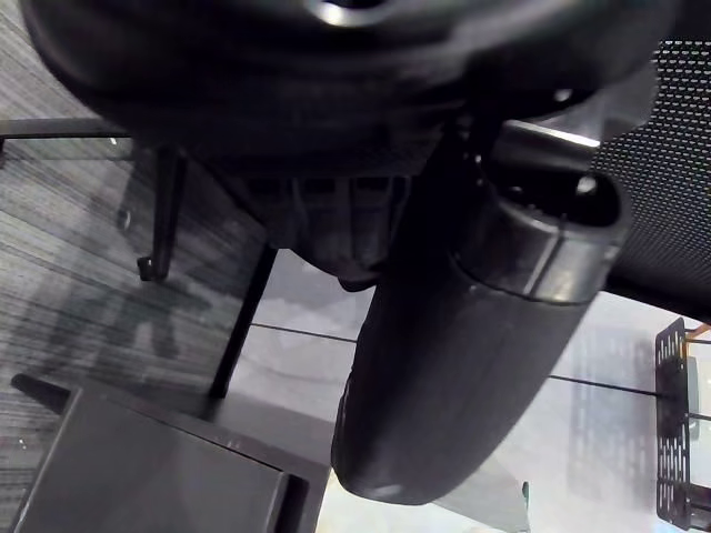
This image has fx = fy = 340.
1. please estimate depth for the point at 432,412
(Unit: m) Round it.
0.07 meters.
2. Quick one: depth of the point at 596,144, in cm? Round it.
5 centimeters.
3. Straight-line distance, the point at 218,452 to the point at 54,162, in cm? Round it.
60 centimeters.
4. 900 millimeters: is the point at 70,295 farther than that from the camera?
No.
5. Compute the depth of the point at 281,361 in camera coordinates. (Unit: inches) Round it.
35 inches.
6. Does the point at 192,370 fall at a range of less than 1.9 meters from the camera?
Yes.
